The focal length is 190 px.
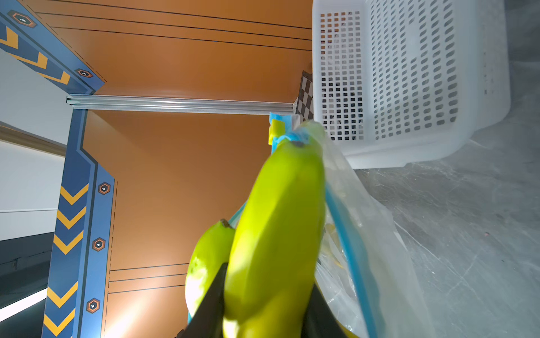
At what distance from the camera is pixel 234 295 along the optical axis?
65mm

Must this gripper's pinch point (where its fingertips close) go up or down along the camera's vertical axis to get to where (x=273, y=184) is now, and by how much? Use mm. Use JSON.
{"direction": "up", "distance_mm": 45}

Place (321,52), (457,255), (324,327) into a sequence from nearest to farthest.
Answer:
(324,327) < (457,255) < (321,52)

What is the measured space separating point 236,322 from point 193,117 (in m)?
0.894

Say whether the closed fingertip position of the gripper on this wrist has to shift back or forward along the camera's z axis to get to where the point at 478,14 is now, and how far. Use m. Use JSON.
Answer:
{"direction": "forward", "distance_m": 0.044}

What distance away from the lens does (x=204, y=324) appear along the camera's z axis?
60 mm

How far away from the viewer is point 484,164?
0.211 meters

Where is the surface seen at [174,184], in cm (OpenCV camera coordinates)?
(-38.1, 7.5, 80.4)

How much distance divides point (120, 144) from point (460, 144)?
99.6cm

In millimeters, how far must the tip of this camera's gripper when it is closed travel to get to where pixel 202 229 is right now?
769

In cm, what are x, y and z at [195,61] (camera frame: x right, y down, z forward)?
(-22.7, -31.7, 62.5)

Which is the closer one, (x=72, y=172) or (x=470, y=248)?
(x=470, y=248)

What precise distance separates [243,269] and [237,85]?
2.543 feet

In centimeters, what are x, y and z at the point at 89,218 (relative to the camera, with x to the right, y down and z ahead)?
(-67.6, 19.3, 73.0)

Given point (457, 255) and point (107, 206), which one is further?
point (107, 206)

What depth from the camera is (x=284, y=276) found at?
0.063 metres

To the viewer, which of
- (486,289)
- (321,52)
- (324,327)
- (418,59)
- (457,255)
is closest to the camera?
(324,327)

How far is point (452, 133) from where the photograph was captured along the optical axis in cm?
14.9

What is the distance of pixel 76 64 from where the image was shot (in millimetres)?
611

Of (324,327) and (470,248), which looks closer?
(324,327)

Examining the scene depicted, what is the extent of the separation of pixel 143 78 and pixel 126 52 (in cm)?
12.8

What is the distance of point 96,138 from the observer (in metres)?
0.782

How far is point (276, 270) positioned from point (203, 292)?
0.057 metres

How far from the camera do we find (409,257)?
0.988ft

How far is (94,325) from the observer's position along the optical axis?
678 millimetres

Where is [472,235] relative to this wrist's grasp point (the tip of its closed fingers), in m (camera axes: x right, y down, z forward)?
(0.243, 0.026, 0.126)

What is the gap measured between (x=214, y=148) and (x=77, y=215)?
1.860 ft
